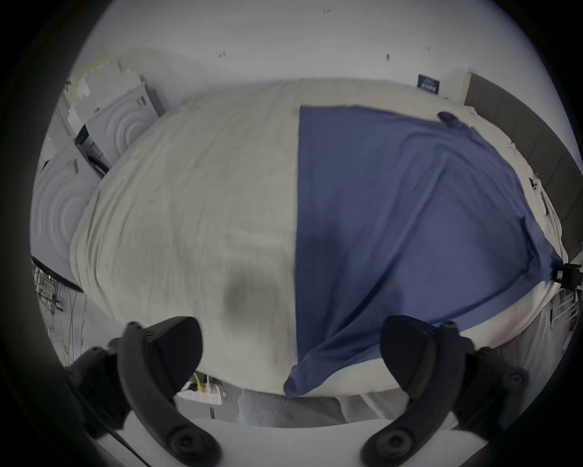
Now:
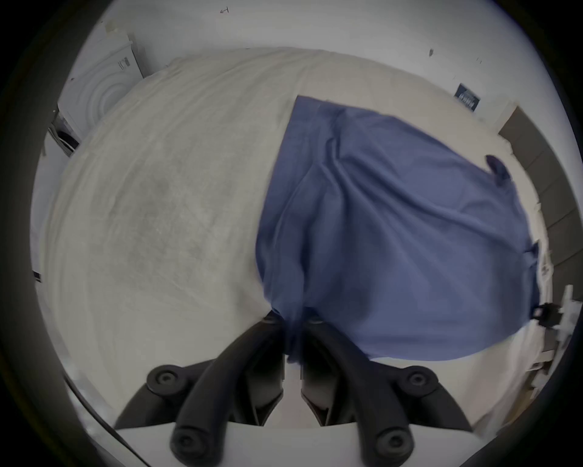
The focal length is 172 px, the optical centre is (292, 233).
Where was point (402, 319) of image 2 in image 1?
[388, 177]
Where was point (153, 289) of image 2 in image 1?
[240, 182]
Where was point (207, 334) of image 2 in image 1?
[279, 189]
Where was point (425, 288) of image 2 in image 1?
[396, 165]
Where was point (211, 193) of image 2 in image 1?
[270, 144]
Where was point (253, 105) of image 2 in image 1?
[276, 112]
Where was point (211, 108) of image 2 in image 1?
[249, 117]
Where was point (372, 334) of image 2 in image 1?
[372, 183]
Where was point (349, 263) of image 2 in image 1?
[346, 156]
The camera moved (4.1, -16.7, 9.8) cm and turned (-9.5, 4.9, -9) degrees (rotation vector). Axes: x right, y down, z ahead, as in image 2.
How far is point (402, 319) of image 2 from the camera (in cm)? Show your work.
In image 1: (388, 177)
Lens distortion: too large to triangulate
Depth by eye ≈ 11.4 cm
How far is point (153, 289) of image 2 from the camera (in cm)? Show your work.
In image 1: (240, 182)
Lens distortion: too large to triangulate
Depth by eye ≈ 11.0 cm
